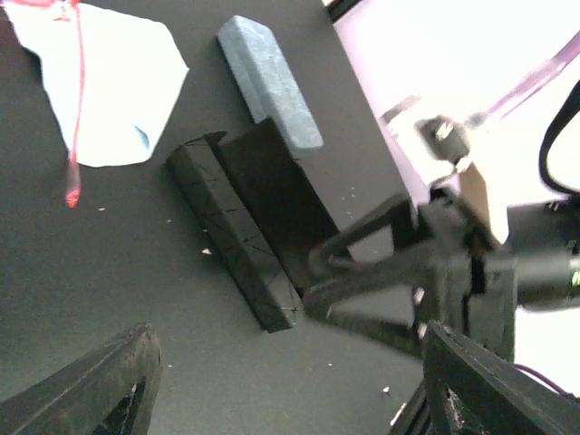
Do you think the spot at pixel (95, 295) or the spot at pixel (215, 382) is closer to the camera? Use a full sentence. Weighing the spot at pixel (95, 295) against the spot at pixel (215, 382) for camera distance, the nearer is the spot at pixel (95, 295).
Roughly how far is the spot at pixel (94, 84) from the spot at pixel (408, 204) in the actual scene? (in inches) Use a full sentence. The distance separating the spot at pixel (94, 84) and the spot at pixel (408, 204) is roughly 9.1 in.
Determine whether the spot at pixel (94, 84) or the spot at pixel (536, 256) is closer to the camera. Use a full sentence. In the depth comparison of the spot at pixel (94, 84) and the spot at pixel (536, 256), the closer one is the spot at pixel (536, 256).
Estimate the true distance between the spot at pixel (215, 382) and the spot at pixel (554, 306). (in inches) Use a full sentence. The 3D distance between the spot at pixel (215, 382) and the spot at pixel (554, 306) comes to 8.1 in.
